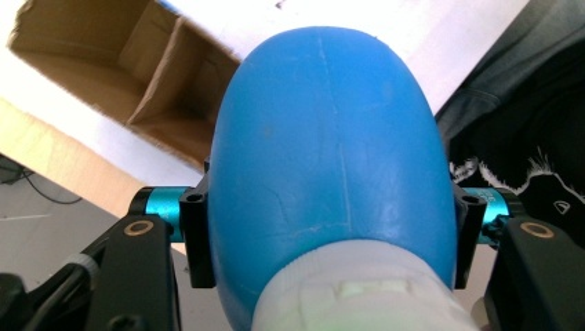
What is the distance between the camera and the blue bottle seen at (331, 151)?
approx. 2.7 inches
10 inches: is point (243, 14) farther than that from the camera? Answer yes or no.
yes
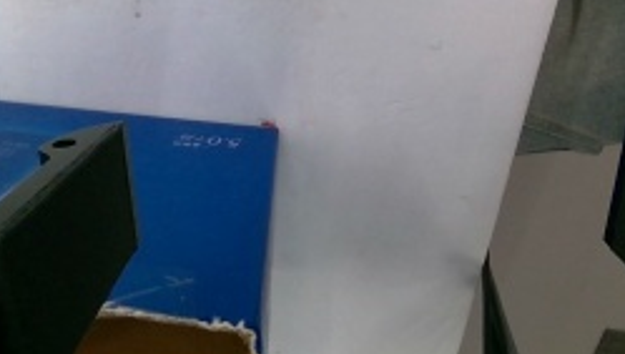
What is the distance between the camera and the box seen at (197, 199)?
approx. 9.1 inches
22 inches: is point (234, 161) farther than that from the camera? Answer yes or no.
no
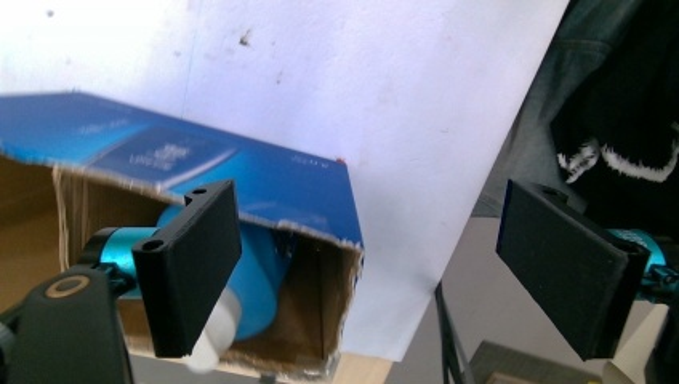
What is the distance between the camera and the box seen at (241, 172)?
approx. 9.0 inches
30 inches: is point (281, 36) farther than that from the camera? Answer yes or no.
no
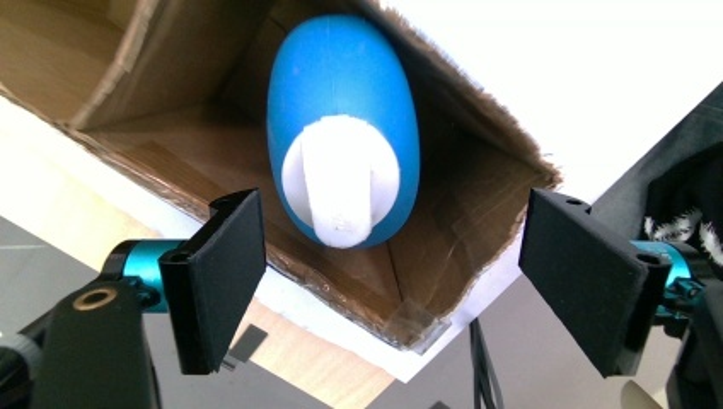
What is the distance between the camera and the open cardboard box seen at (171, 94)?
approx. 7.0 inches
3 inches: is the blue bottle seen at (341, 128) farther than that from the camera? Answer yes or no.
yes
